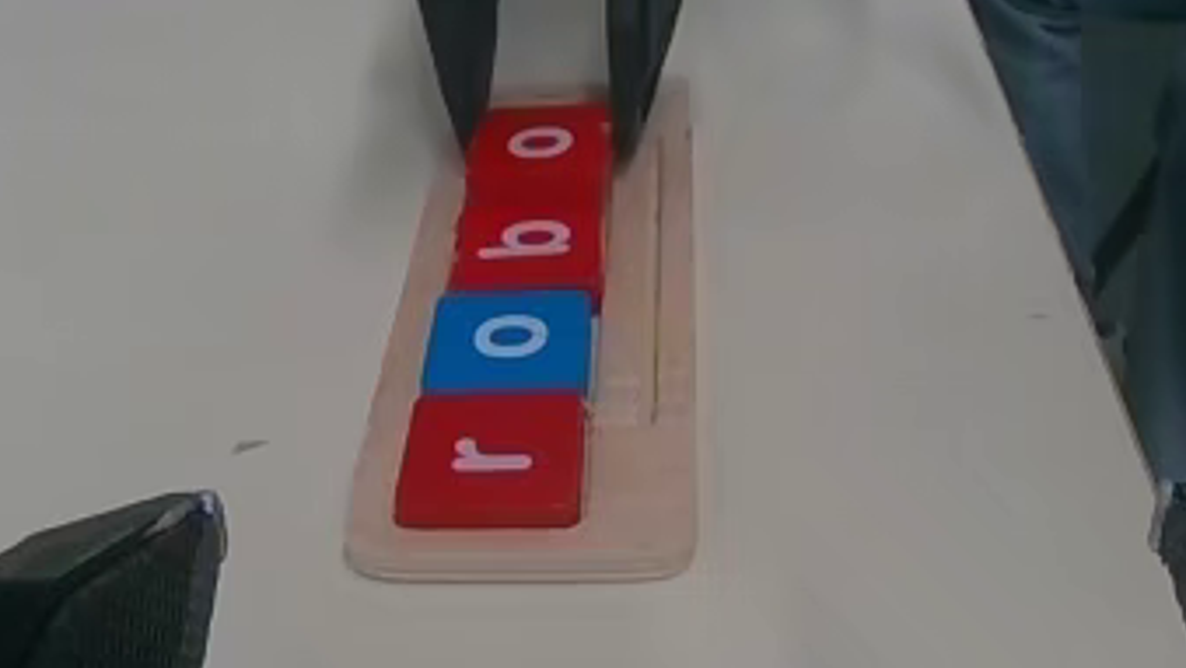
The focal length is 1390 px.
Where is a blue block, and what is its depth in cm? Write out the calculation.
Location: (495, 340)
Endpoints: (432, 342), (593, 342)
Span in pixels = 593 - 432 = 161 px
Physical span ≈ 3.1 cm
Depth = focal length · physical span / span in pixels = 1390 · 3.1 / 161 = 26.8 cm
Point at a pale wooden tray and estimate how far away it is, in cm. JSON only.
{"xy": [641, 515], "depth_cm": 23.3}
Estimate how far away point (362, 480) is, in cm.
24.5
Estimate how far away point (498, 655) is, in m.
0.216
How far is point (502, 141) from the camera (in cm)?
31.9
